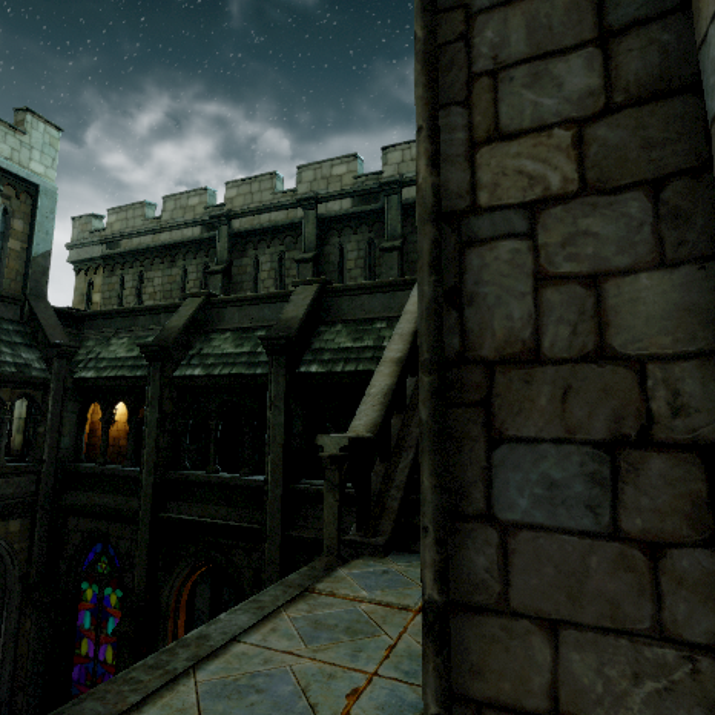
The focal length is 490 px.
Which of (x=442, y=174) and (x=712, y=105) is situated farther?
(x=442, y=174)

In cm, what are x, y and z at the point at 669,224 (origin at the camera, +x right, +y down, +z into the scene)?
(116, -50, 196)

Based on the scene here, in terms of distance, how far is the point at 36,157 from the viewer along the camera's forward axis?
1363 centimetres

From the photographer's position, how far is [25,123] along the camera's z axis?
13352 mm

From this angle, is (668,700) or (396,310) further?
(396,310)

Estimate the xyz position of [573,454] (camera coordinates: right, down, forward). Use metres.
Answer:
(0.80, 0.36, 1.97)

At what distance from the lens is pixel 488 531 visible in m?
2.03

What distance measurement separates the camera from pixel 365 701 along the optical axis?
8.62ft

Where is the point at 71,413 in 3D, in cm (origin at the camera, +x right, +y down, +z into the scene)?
(-800, 155, 1299)

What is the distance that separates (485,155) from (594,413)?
1176 mm

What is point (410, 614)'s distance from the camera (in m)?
3.87

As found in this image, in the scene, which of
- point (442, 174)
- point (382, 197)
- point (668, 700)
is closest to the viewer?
point (668, 700)

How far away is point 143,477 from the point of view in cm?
1154

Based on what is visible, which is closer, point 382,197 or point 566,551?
point 566,551

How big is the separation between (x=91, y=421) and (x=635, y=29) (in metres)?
20.4

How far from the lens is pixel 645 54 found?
80.3 inches

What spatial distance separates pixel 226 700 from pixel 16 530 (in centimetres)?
1255

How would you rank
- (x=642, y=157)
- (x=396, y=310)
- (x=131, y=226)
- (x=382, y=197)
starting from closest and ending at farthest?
(x=642, y=157) < (x=396, y=310) < (x=382, y=197) < (x=131, y=226)

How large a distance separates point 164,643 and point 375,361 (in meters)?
8.12

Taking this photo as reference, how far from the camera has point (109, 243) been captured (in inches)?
759

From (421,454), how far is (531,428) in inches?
17.5

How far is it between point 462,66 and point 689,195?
44.1 inches

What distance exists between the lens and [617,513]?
1.88 m
